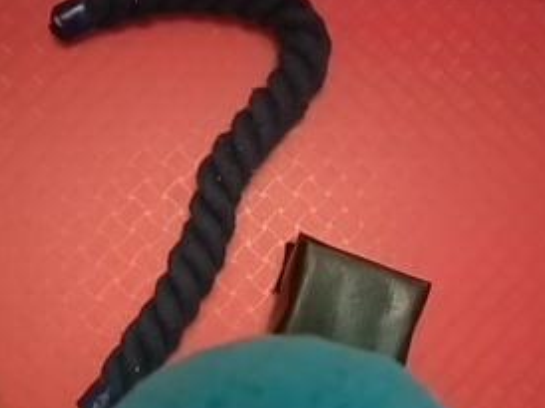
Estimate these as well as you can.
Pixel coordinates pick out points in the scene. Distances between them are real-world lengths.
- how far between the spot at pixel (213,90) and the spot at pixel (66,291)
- 8.6 centimetres
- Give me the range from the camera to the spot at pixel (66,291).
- 21.7 centimetres
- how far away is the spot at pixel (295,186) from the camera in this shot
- 23.2 centimetres
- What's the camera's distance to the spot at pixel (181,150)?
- 22.9 centimetres
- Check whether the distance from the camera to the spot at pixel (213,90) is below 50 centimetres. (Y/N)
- Y
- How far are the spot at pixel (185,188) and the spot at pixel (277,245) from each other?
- 3.7 centimetres
